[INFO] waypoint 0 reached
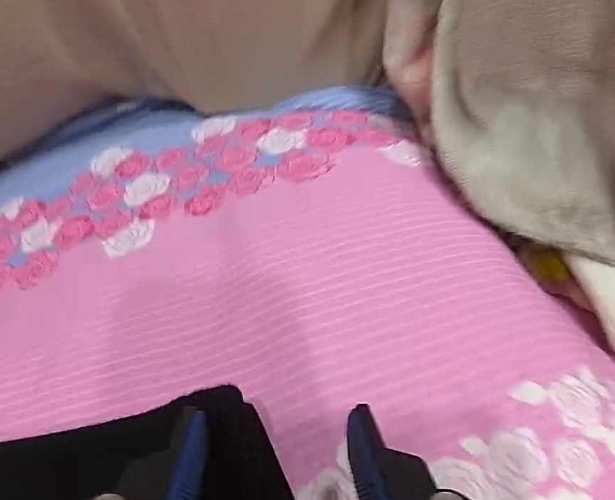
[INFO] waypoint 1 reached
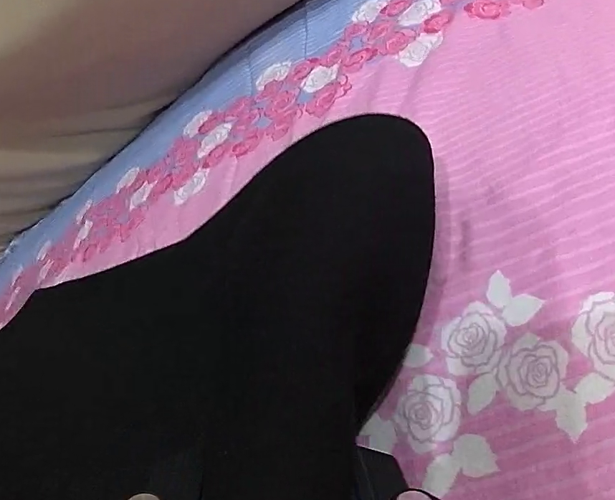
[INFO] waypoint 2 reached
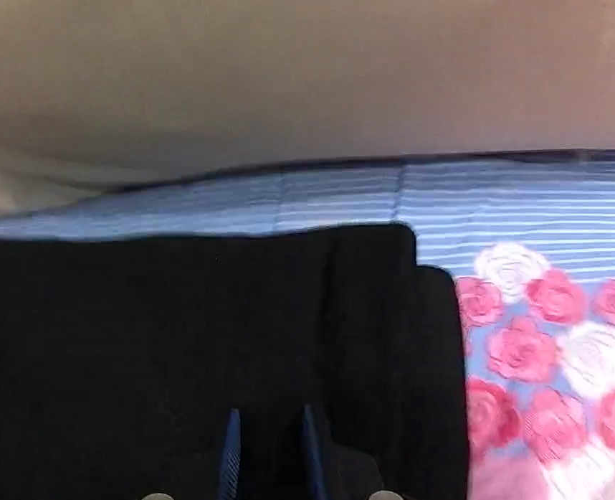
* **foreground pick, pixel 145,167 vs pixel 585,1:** pixel 585,1
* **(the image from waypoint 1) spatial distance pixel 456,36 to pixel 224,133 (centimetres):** 20.3
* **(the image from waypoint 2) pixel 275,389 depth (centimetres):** 14.3
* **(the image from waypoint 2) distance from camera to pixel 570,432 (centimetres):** 14.3
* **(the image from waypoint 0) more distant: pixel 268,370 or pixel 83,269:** pixel 83,269
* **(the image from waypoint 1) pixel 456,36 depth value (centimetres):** 24.2
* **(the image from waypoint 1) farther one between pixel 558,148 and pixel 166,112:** pixel 166,112
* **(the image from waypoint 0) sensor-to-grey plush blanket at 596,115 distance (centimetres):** 19.9
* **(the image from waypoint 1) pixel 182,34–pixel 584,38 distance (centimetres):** 34.5
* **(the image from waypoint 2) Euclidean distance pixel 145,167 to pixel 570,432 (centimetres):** 27.9
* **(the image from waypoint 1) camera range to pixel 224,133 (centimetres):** 35.9
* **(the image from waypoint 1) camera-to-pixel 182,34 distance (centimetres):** 38.2
